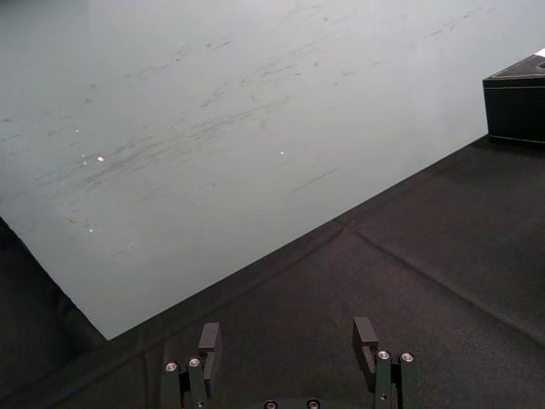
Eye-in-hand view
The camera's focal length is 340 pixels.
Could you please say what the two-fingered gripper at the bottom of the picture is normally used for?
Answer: It is normally used for grasping and holding objects.
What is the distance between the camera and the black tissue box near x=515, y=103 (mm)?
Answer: 491 mm
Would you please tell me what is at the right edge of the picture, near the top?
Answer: It is a black box with pale stitching-like lines along its edges, only partly in view.
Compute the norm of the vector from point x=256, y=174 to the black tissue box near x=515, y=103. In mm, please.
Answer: 451 mm
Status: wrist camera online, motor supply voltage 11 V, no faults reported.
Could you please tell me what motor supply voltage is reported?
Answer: 11 V
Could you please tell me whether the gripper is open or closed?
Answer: It is open.
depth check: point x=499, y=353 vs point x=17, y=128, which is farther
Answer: point x=17, y=128
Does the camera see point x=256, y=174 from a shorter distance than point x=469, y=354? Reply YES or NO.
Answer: NO
